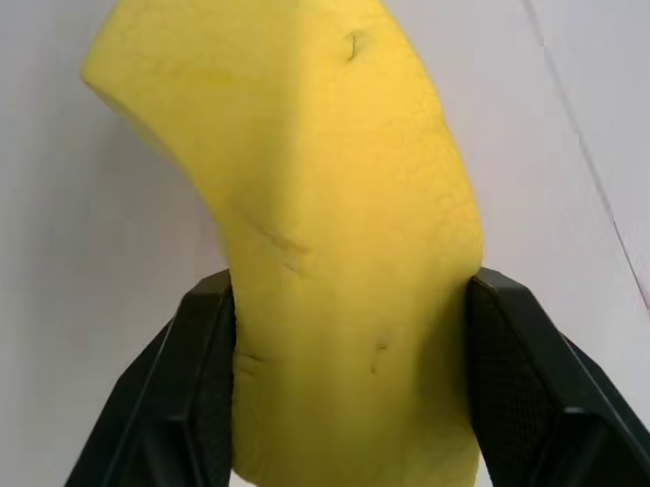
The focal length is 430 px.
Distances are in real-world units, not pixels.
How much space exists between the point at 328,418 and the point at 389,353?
1.5 cm

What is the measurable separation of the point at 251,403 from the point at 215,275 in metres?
0.023

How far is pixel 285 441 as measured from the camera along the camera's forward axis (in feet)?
0.237

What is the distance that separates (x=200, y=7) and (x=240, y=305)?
49 millimetres

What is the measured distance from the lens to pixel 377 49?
2.98 inches

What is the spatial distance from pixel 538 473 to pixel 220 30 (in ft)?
0.273

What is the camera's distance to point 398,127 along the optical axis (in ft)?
0.249

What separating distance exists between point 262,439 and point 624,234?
21.2cm

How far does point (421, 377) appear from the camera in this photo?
0.245 feet

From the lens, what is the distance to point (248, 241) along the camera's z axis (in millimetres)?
69

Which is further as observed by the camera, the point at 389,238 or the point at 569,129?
the point at 569,129

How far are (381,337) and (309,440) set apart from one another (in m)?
0.021

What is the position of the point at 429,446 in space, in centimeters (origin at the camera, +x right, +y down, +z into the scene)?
(1.8, 3.6, 7.6)

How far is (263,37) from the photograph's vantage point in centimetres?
7.0

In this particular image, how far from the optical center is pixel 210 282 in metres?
0.075

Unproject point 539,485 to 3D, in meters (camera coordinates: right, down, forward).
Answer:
(0.031, 0.035, 0.061)

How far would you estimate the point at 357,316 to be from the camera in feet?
0.230

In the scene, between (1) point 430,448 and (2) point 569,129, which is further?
(2) point 569,129

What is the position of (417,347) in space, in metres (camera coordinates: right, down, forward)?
(0.016, 0.018, 0.074)

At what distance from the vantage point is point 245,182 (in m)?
0.069

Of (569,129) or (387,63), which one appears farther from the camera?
(569,129)
